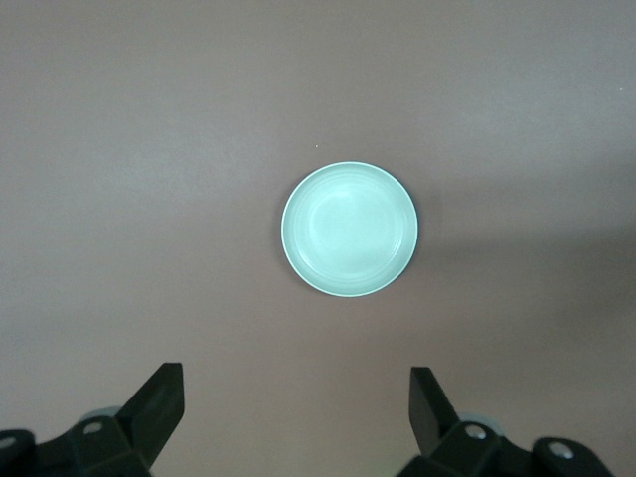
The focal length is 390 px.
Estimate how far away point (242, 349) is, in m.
0.570
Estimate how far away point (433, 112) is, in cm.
50.9
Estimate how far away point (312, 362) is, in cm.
56.9
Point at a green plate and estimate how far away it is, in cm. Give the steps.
Pixel: (350, 218)
Opposite edges: (281, 229), (416, 229)
Apparent size = 416 - 281 = 135 px
Actual size ~ 18.3 cm
Distance from the camera = focal length * actual size / apparent size = 390 * 18.3 / 135 = 52.9 cm
